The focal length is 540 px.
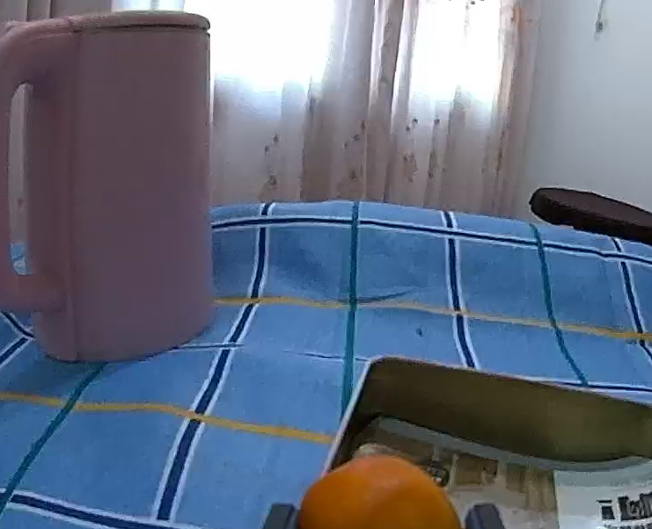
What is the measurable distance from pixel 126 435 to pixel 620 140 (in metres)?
2.61

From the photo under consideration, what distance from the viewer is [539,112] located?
247.9 centimetres

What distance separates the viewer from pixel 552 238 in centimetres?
43.8

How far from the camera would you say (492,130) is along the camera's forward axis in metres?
2.18

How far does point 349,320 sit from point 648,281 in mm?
264

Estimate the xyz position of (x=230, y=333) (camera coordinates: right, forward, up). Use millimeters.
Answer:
(-65, 361, -45)

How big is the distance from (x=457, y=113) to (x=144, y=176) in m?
1.93

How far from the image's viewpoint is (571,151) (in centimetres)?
241.8

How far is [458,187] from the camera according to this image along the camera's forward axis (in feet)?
7.00

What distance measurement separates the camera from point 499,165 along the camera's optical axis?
2296mm

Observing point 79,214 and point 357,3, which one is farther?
point 357,3

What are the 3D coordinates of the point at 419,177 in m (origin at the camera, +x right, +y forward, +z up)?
(0.313, 1.831, 0.309)

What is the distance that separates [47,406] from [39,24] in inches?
8.21

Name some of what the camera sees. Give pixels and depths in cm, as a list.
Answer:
- open metal tin (511,394): 23.3 cm
- blue checked tablecloth (133,417): 26.0 cm
- pink kettle (94,184): 29.3 cm

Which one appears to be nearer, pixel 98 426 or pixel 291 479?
pixel 291 479

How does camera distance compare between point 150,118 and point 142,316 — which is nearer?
point 150,118

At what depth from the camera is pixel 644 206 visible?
2247mm

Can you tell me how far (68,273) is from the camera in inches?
11.84
